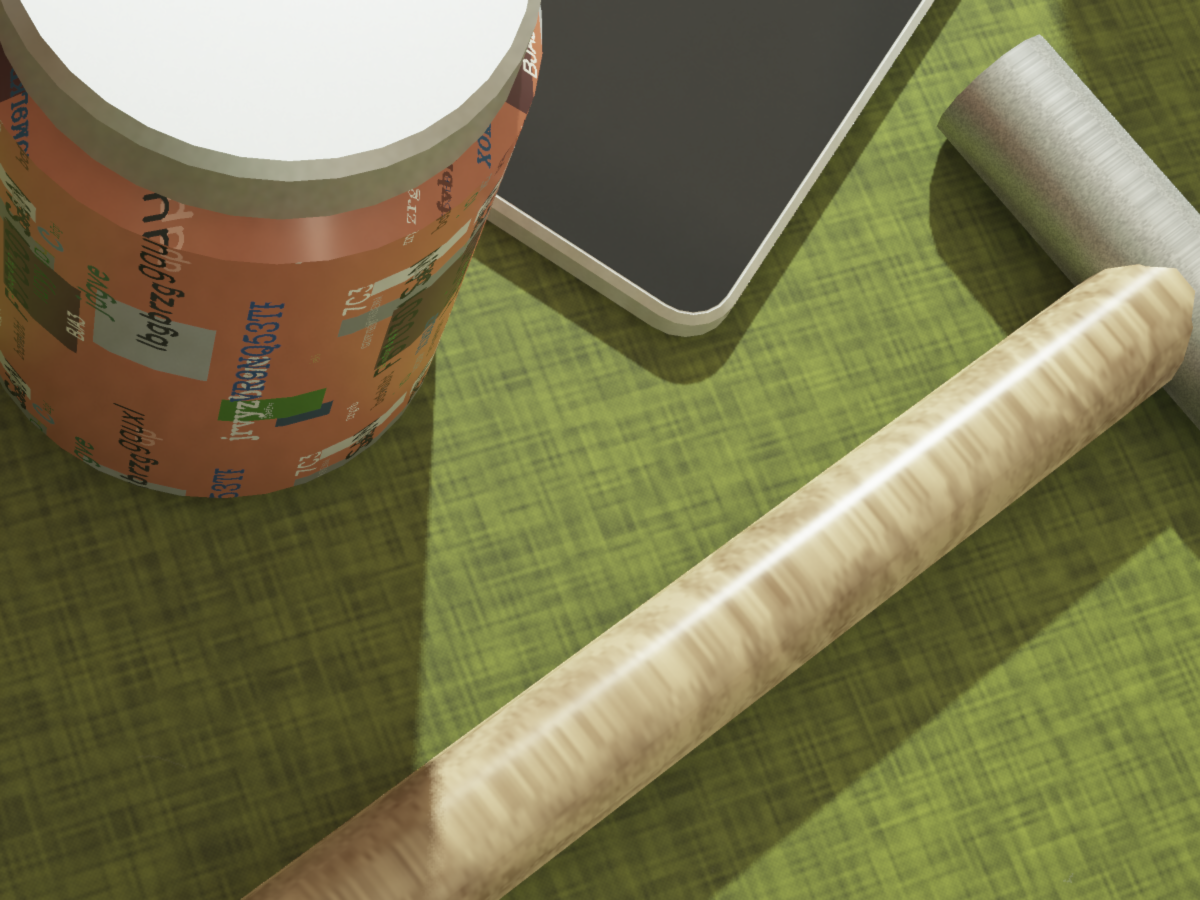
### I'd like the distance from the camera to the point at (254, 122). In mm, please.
Maybe 329 mm.

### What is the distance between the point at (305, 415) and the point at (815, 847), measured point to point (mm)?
Somewhere around 118 mm.

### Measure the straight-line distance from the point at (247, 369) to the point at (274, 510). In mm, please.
The distance is about 61 mm.

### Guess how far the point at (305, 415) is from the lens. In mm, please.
About 399 mm from the camera.

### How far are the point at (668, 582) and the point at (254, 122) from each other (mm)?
They're about 146 mm apart.

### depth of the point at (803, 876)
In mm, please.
It's roughly 429 mm from the lens.

